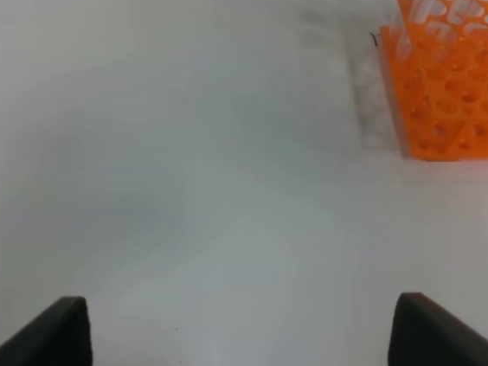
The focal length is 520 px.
How far off is the rack near (444, 90) from the hand's fingertips (centimetres)?
39
